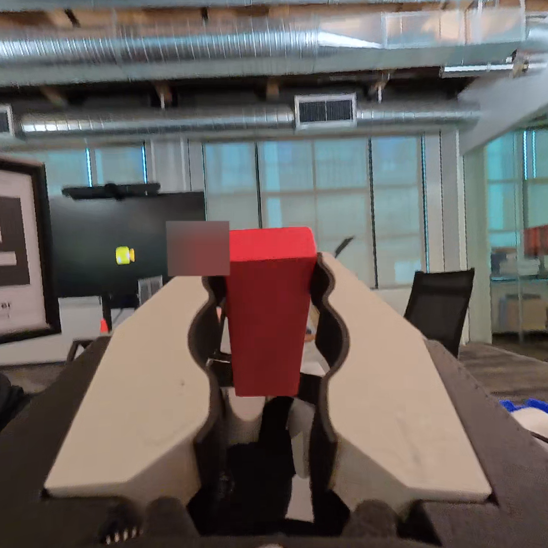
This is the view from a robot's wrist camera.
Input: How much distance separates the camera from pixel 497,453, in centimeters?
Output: Approximately 6.7 cm
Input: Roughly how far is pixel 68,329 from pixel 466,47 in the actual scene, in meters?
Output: Approximately 4.838 m
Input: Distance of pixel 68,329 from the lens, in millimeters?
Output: Approximately 4596 mm
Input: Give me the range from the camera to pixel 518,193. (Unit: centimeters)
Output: Approximately 504.1 cm
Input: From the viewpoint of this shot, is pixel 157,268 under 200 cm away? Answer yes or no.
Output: No
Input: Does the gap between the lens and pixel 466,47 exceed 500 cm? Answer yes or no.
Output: No
